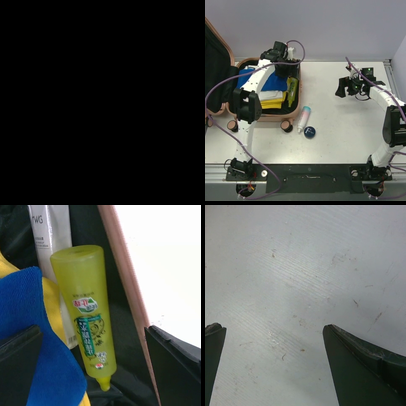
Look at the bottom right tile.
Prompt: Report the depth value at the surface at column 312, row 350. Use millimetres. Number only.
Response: 241

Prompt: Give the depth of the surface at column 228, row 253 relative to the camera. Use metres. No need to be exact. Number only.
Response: 0.25

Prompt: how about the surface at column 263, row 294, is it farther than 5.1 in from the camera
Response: yep

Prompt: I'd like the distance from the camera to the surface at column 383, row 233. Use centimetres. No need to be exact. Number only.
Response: 23

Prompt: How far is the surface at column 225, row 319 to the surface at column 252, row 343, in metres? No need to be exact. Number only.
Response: 0.06

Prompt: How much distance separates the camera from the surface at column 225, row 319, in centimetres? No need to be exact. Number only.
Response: 26

